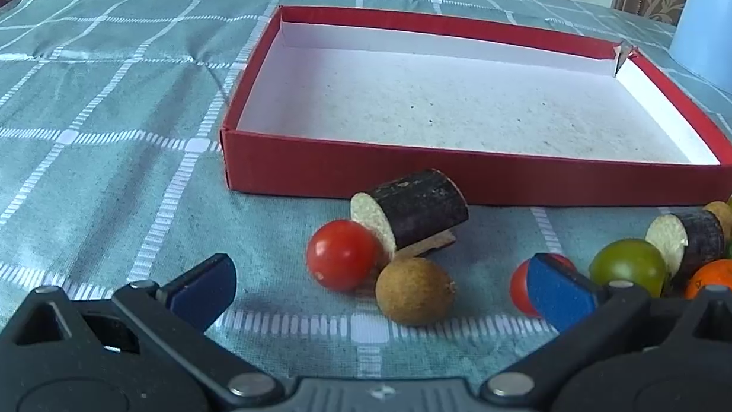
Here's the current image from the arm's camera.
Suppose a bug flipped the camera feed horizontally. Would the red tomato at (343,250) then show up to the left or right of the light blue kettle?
Right.

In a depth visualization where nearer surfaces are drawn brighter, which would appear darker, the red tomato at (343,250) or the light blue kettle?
The light blue kettle.

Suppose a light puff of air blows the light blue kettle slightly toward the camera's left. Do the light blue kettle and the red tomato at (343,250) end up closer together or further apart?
Closer together.

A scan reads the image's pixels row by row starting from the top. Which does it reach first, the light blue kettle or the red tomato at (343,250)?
The light blue kettle.

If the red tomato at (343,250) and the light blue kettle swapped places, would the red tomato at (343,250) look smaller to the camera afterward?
Yes.

